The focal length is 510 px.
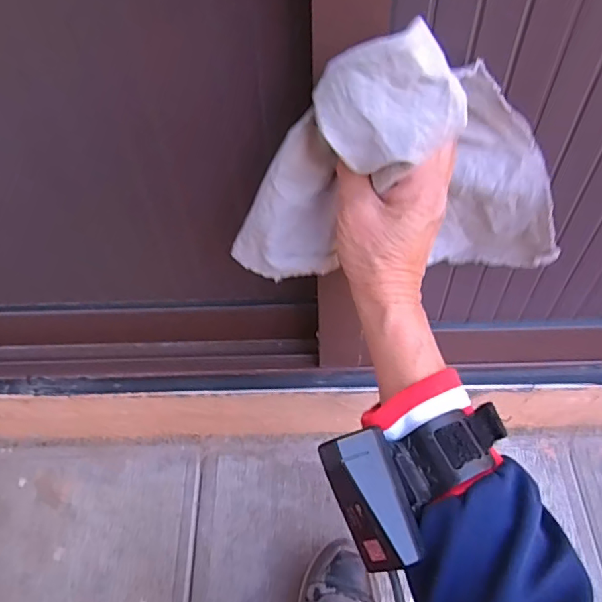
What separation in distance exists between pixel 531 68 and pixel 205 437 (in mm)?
630

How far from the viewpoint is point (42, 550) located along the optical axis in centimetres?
63.6

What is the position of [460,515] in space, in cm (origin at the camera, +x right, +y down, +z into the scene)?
(7.9, 10.6, 25.5)

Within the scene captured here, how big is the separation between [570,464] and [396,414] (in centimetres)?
51.3

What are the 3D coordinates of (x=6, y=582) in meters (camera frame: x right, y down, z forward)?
(-0.357, 0.341, 0.622)

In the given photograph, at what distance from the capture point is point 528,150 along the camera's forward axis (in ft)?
1.166

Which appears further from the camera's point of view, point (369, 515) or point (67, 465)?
point (67, 465)

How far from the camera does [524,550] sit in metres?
0.246

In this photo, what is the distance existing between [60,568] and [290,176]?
57.5 centimetres

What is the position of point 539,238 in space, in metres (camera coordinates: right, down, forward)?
(0.183, -0.048, 0.394)

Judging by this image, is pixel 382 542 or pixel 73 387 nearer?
pixel 382 542

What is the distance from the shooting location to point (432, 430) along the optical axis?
0.279 metres

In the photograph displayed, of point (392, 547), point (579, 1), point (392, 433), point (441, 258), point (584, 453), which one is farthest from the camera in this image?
point (584, 453)

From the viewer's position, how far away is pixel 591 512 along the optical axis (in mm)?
644

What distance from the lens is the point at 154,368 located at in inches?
24.13

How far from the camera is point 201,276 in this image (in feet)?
1.786

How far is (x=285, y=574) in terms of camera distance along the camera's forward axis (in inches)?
24.39

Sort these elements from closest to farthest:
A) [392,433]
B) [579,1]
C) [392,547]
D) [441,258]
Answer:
[392,547]
[392,433]
[441,258]
[579,1]

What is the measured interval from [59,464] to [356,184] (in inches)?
23.68

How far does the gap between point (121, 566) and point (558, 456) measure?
575 millimetres

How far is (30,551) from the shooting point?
0.638 meters

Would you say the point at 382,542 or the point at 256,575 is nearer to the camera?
the point at 382,542

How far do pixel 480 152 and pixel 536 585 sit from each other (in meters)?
0.268
